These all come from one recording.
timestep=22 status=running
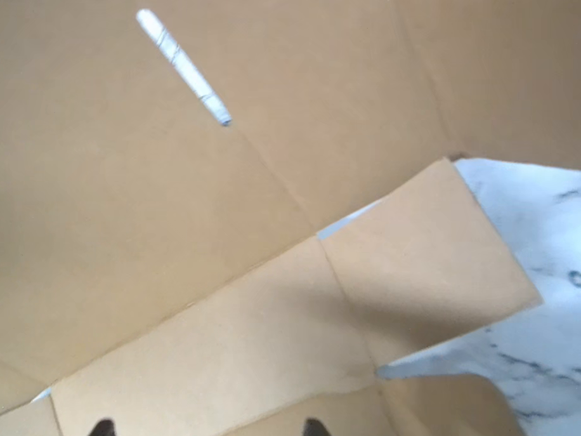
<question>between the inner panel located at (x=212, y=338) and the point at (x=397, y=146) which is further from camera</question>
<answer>The inner panel located at (x=212, y=338)</answer>
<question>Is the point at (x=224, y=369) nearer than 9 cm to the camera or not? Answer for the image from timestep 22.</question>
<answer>No</answer>
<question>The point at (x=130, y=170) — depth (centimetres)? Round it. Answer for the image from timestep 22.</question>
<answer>12 cm</answer>
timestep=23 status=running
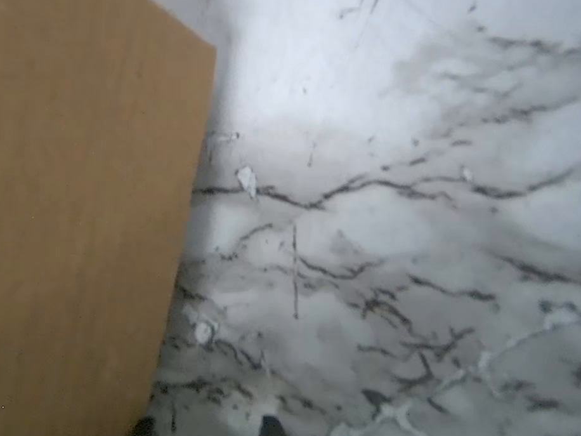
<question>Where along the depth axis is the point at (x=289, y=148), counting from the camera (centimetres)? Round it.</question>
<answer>10 cm</answer>
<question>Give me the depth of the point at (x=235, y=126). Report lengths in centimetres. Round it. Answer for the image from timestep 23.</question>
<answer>10 cm</answer>
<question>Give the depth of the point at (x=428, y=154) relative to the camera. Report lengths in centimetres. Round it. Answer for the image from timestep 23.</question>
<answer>10 cm</answer>
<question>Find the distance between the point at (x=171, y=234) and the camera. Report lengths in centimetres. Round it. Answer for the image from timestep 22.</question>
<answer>14 cm</answer>
